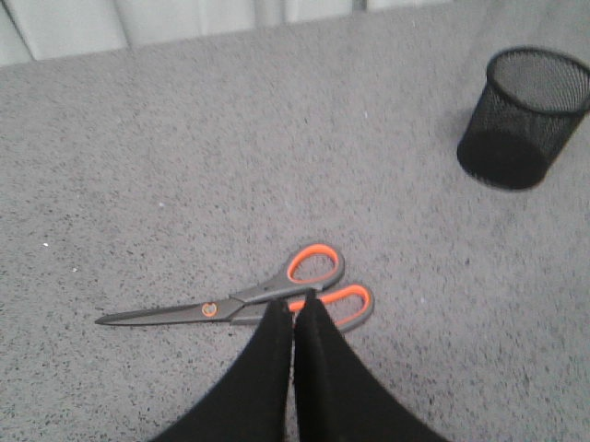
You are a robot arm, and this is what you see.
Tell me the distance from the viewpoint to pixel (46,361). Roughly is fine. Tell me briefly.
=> In this image, the depth of pixel (46,361) is roughly 31 centimetres.
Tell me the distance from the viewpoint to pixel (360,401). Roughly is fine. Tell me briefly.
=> In this image, the depth of pixel (360,401) is roughly 7 centimetres.
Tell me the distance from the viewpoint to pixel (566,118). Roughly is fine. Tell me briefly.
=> In this image, the depth of pixel (566,118) is roughly 34 centimetres.
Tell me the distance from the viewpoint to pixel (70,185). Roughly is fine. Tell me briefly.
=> In this image, the depth of pixel (70,185) is roughly 41 centimetres.
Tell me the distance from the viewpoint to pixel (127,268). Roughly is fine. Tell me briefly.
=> In this image, the depth of pixel (127,268) is roughly 36 centimetres.
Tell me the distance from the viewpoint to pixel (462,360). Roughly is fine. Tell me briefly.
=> In this image, the depth of pixel (462,360) is roughly 32 centimetres.
